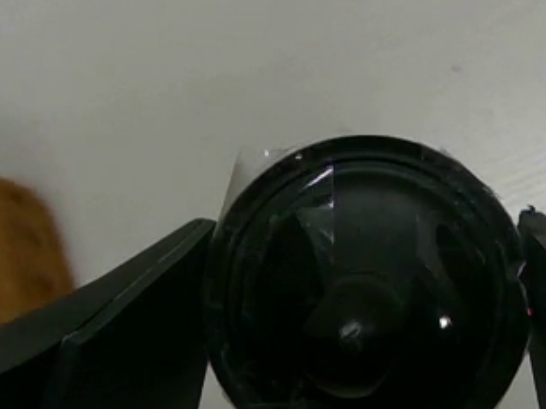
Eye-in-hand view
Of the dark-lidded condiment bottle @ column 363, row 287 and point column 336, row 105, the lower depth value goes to the dark-lidded condiment bottle @ column 363, row 287.
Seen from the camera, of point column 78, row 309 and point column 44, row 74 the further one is point column 44, row 74.
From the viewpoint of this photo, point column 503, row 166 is 30.9 centimetres away.
